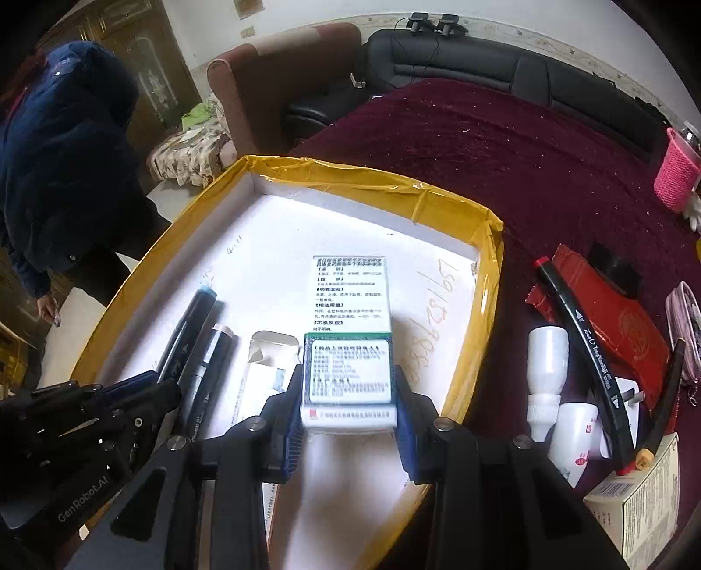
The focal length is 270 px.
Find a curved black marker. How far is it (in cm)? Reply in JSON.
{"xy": [570, 303], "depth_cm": 11.6}
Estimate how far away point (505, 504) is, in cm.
4.8
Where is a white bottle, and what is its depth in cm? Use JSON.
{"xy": [548, 347], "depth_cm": 11.3}
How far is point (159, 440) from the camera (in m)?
0.111
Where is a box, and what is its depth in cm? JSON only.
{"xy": [349, 371], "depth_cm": 9.6}
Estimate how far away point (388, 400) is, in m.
0.091
